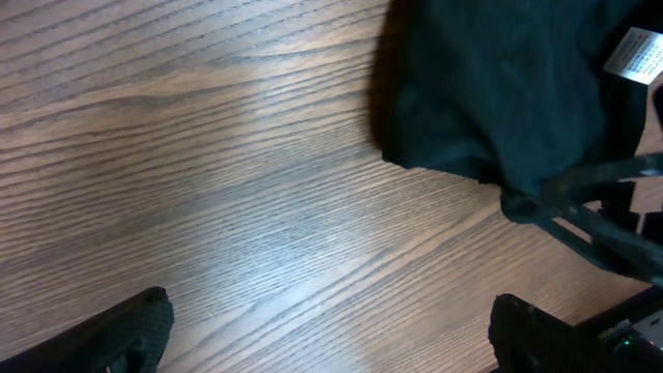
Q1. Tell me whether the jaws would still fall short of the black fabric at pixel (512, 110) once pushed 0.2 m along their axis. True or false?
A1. False.

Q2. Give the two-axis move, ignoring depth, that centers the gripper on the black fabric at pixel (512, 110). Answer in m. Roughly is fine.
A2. Right: 0.12 m / up: 0.02 m.

